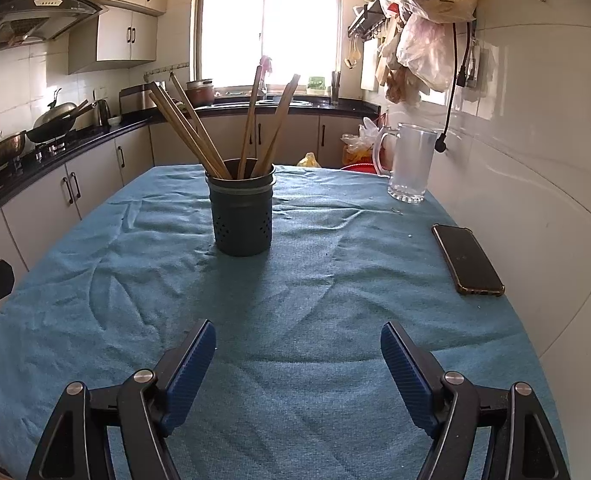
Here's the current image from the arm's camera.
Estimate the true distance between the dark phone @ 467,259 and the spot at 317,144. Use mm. 1289 millimeters
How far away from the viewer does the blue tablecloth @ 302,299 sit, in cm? 26.4 centimeters
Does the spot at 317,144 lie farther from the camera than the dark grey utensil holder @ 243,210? Yep
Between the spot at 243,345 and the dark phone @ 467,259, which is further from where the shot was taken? The dark phone @ 467,259
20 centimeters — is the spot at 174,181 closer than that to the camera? Nope
